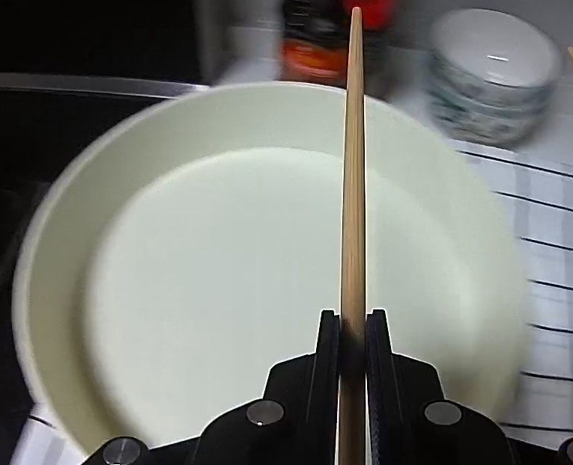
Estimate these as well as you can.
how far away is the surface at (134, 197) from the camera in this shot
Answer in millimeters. 332
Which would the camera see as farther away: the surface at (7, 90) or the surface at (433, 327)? surface at (7, 90)
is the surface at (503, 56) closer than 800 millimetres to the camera yes
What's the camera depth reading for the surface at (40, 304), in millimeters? 241
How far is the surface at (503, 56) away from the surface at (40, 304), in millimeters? 396
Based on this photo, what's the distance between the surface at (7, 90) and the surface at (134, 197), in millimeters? 303
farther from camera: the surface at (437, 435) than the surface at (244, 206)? no
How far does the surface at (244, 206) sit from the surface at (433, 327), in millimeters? 155
